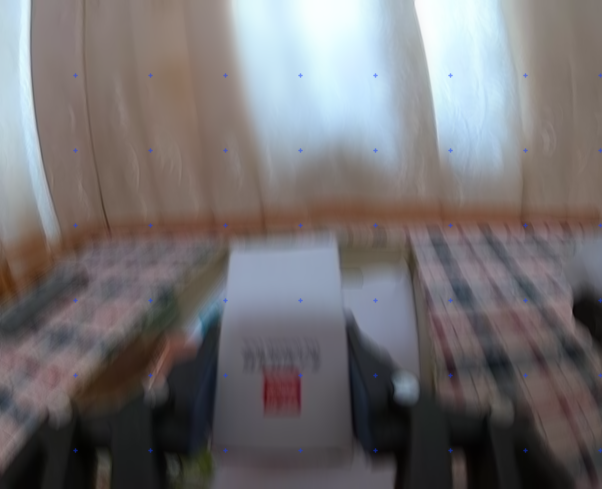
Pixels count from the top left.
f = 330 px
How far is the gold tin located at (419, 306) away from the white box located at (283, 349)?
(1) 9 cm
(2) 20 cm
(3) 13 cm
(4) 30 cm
2
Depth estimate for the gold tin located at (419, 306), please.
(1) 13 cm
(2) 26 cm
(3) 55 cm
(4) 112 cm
2
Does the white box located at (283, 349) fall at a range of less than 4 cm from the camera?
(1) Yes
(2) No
2
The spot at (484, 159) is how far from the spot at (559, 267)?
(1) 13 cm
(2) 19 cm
2
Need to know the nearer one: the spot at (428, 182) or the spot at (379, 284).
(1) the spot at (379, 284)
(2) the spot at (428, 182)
1
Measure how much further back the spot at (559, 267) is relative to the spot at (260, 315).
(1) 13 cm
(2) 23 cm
2
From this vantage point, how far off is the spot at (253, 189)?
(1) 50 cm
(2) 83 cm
1
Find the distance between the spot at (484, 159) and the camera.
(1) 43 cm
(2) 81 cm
1
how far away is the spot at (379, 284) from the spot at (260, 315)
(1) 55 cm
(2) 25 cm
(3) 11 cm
2
